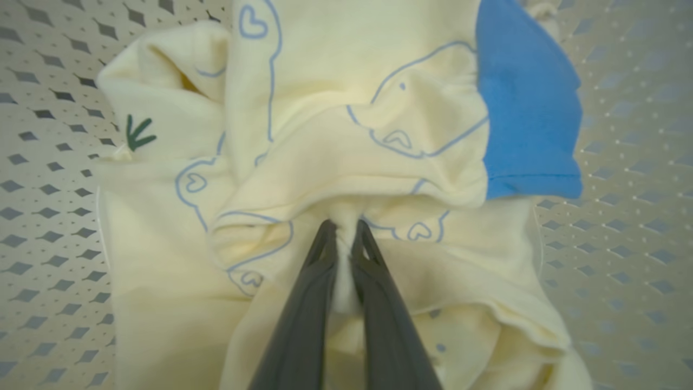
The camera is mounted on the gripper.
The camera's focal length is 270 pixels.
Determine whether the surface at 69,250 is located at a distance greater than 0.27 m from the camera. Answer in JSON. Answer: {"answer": false}
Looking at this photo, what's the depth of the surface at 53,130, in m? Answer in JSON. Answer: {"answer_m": 0.101}
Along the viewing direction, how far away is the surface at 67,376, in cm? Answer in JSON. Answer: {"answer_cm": 10.2}
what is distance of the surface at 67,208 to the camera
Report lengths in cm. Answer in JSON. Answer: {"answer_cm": 11.8}
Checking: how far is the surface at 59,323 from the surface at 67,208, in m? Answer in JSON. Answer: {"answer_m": 0.051}
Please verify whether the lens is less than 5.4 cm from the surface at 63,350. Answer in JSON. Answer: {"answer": false}
